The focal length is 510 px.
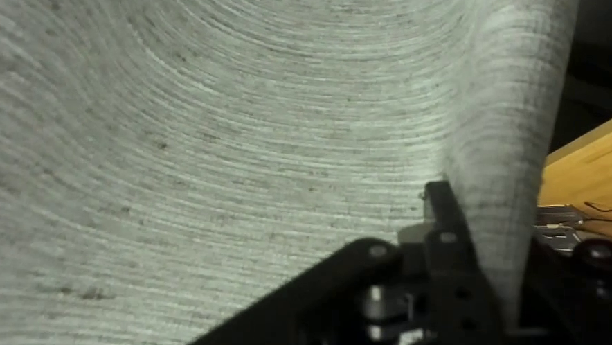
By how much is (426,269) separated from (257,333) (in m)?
0.040

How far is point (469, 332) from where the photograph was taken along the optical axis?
0.282 feet

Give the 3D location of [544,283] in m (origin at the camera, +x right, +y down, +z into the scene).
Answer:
(0.048, 0.022, 0.098)

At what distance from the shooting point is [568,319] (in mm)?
87

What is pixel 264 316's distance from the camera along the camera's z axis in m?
0.101

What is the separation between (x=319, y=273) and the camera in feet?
0.372

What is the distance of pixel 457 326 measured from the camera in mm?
88

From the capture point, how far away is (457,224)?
133mm

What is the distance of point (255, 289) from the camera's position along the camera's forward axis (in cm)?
19.5

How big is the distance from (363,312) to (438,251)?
2.3cm

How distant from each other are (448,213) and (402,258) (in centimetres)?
2.5

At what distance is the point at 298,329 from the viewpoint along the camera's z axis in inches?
3.82

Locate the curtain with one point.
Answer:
(520,73)

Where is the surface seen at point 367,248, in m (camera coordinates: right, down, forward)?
(0.015, 0.018, 0.120)
